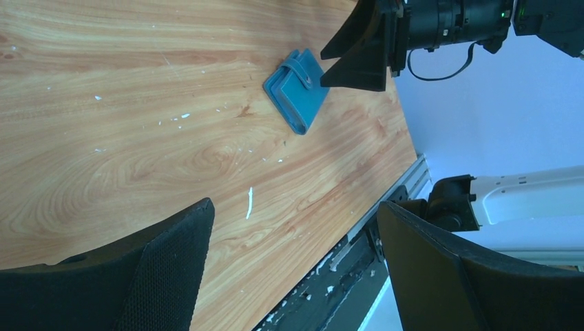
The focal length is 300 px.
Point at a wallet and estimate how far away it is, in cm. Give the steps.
Position in the image: (297, 93)
Edge pixels: (282, 63), (317, 112)
Size in the image = sqrt((317 - 282)**2 + (112 - 63)**2) = 60 px
True size ~ 7.7 cm
Depth = focal length * true size / size in the image = 300 * 7.7 / 60 = 38.5 cm
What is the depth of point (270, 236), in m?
0.325
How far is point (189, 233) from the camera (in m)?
0.116
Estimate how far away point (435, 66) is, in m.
0.718
